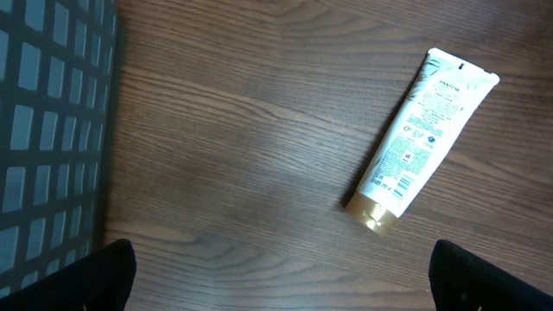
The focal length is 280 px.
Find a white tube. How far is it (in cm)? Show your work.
Position in the image: (454, 85)
Edge pixels: (355, 218), (466, 62)
Span in pixels = √((466 − 355)² + (218 − 62)²) = 191 px
Actual span ≈ 20.1 cm
Depth = focal length × actual span ÷ span in pixels = 280 × 20.1 ÷ 191 = 29.5 cm
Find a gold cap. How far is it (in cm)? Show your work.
Position in the image: (369, 212)
Edge pixels: (350, 200), (391, 227)
Span in pixels = √((391 − 350)² + (227 − 200)²) = 49 px
Actual span ≈ 4.7 cm
Depth = focal length × actual span ÷ span in pixels = 280 × 4.7 ÷ 49 = 26.9 cm
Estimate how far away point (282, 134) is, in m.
0.31
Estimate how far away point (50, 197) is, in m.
0.20
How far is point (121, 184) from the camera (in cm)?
30.6
